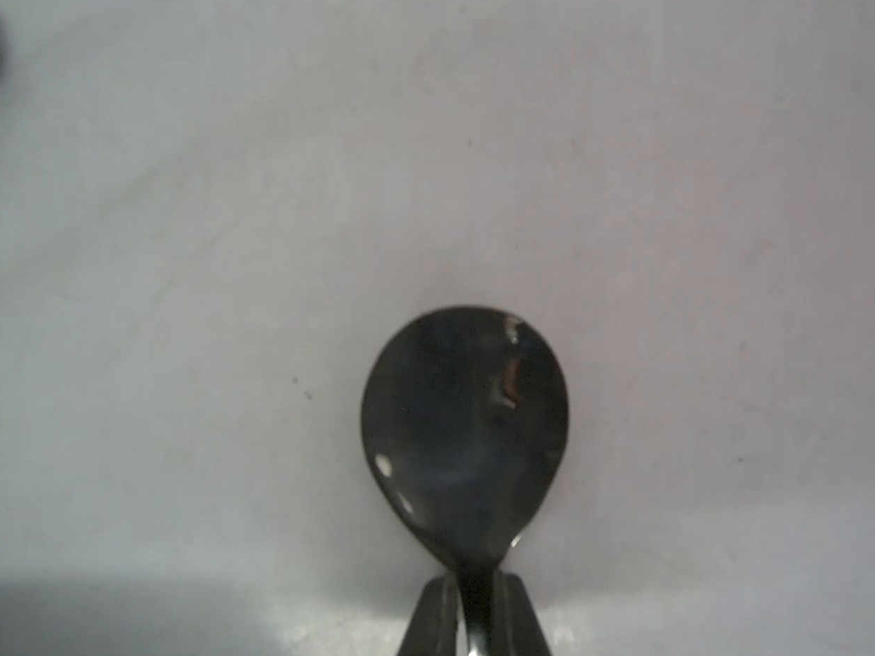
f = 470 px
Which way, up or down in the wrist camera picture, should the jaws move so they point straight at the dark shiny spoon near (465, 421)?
up

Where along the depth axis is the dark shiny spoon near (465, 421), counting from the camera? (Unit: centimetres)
8.2 cm

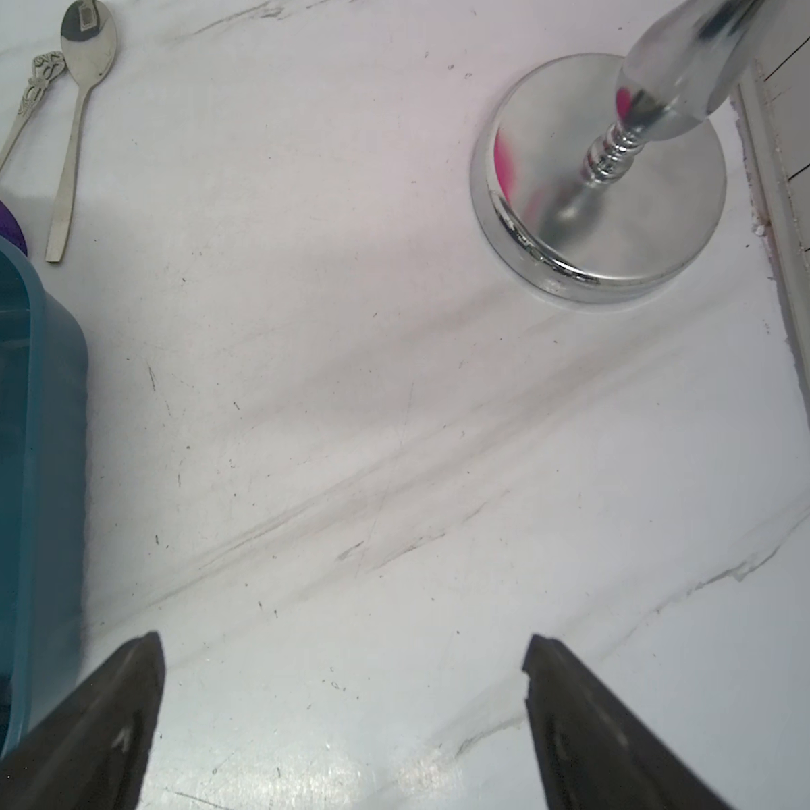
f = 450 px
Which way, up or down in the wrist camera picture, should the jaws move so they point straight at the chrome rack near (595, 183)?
up

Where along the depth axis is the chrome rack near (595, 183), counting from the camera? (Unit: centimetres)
26.7 cm

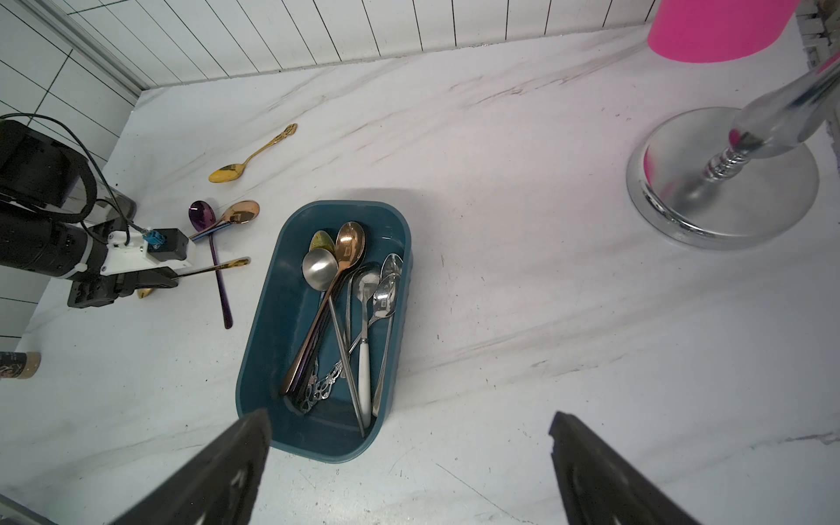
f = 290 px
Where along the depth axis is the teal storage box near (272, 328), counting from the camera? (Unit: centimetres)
34.3 cm

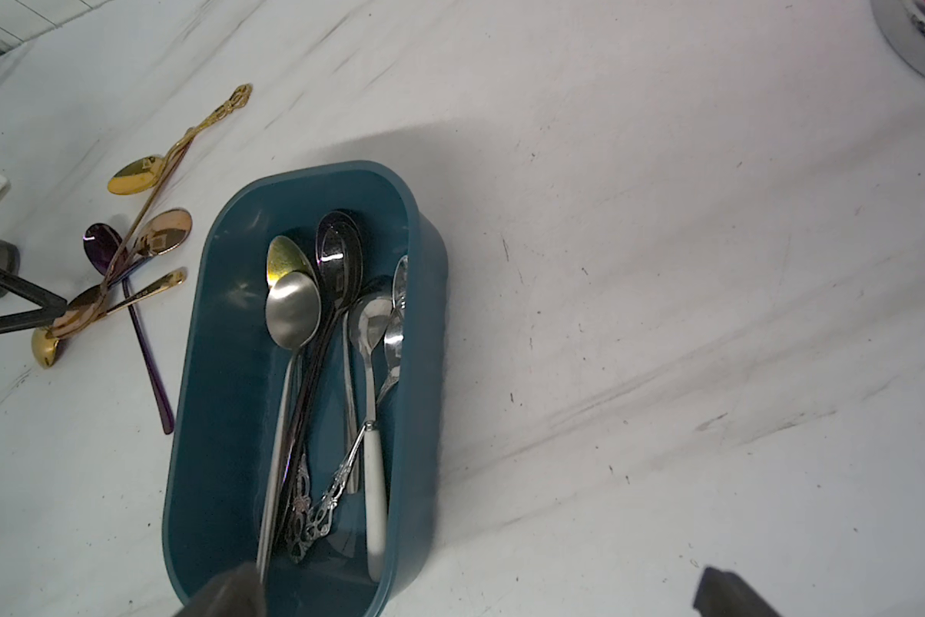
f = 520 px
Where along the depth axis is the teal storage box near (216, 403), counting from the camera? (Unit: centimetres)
33.8 cm

